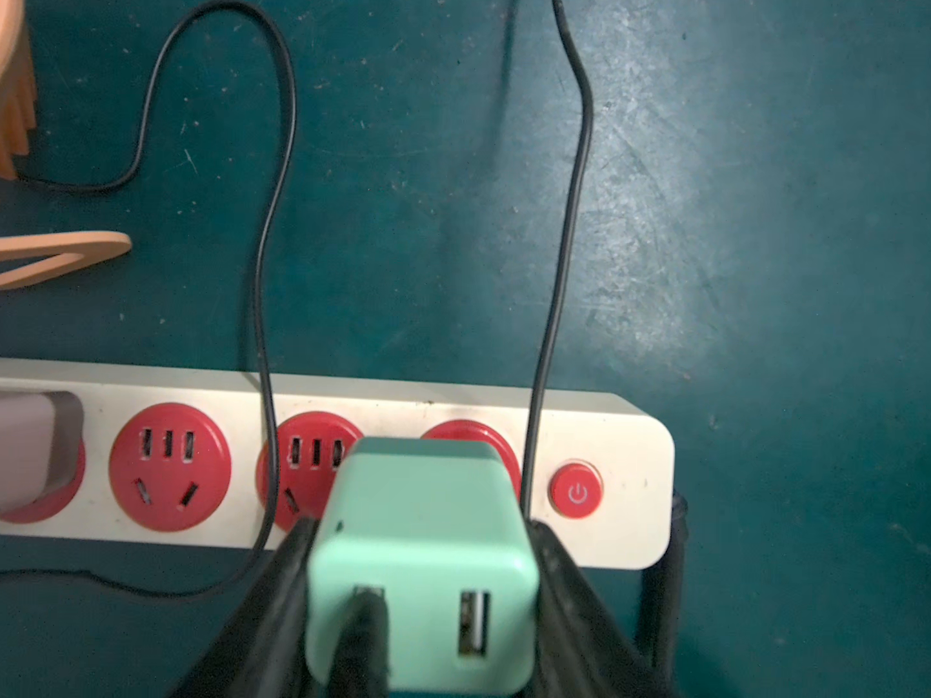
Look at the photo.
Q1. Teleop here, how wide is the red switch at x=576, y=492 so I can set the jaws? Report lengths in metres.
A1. 0.016

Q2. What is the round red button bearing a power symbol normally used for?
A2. Switching electrical power on and off

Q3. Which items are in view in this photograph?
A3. A white power strip with red sockets, a mint-green adapter, a greyish plug-in block, black cables, orange items and gripper fingers

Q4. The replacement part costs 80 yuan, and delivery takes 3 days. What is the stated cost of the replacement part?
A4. 80 yuan

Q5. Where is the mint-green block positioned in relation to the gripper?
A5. The mint-green block is between the dark fingers of the gripper.

